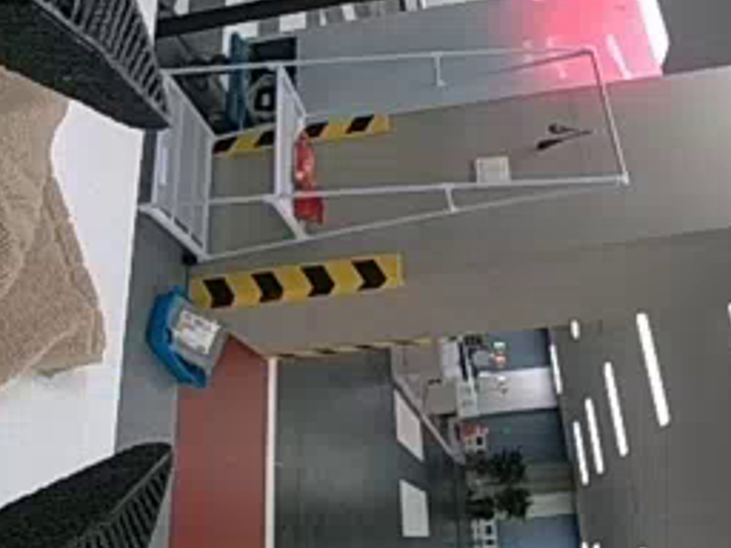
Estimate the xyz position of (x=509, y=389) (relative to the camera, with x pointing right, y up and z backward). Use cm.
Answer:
(306.7, -245.8, -1292.4)

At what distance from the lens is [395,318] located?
2554mm

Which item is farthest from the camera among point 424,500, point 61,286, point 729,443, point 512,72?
point 424,500

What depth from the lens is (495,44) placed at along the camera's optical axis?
8.242 ft

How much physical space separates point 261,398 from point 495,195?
146.8 centimetres

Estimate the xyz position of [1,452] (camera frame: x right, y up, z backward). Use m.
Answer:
(-0.206, -0.102, -0.368)

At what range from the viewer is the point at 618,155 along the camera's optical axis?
1.922m

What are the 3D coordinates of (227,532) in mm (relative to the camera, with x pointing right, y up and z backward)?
(-523, -985, -2390)

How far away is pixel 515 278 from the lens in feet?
7.304

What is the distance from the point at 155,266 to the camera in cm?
212.2

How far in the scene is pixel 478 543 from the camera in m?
12.387

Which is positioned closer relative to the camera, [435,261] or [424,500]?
[435,261]

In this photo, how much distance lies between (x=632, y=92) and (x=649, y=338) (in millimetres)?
4259

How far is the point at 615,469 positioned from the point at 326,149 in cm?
764.3

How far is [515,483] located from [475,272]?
11.551 metres

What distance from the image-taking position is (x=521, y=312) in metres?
2.554

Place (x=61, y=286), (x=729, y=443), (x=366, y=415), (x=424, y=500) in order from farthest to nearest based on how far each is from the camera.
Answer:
1. (x=424, y=500)
2. (x=366, y=415)
3. (x=729, y=443)
4. (x=61, y=286)

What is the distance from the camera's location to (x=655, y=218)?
6.615 feet

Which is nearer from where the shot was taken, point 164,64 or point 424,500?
point 164,64

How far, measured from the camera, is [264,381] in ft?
9.752

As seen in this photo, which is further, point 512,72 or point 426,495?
point 426,495

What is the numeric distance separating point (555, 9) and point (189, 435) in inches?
86.05

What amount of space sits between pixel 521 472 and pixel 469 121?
11.811 meters
